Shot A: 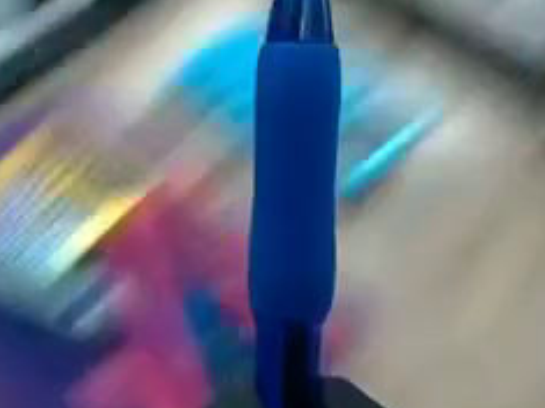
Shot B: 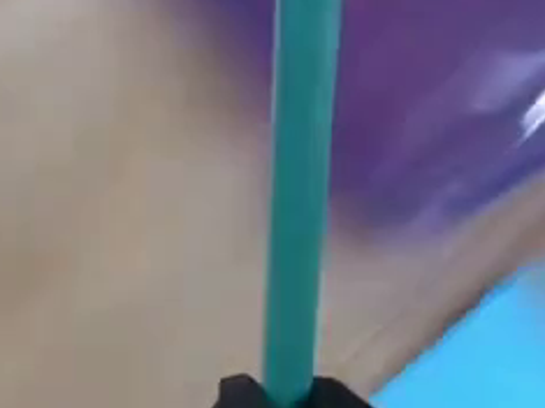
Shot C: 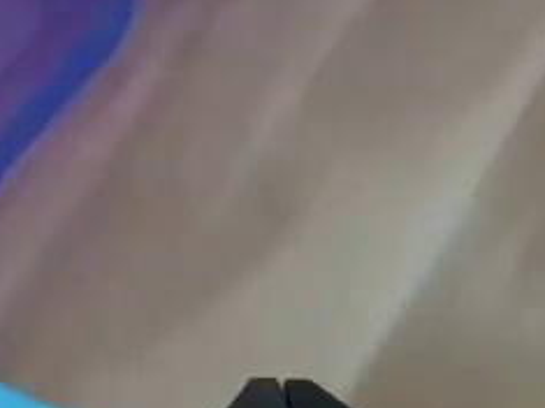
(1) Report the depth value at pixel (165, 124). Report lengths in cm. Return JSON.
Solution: {"answer_cm": 18.0}
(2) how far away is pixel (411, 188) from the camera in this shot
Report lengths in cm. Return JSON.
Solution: {"answer_cm": 17.6}
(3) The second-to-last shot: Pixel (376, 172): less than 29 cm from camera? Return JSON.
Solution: {"answer": true}
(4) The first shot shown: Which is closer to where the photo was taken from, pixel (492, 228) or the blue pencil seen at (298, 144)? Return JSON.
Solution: {"answer": "blue pencil seen at (298, 144)"}
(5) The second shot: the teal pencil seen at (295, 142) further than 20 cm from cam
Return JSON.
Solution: {"answer": false}
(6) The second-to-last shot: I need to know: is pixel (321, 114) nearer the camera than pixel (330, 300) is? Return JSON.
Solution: {"answer": true}
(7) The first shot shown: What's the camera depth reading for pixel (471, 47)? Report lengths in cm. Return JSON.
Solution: {"answer_cm": 65.1}
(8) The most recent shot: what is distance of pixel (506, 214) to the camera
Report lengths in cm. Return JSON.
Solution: {"answer_cm": 17.4}
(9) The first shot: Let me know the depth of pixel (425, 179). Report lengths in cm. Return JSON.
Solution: {"answer_cm": 53.1}
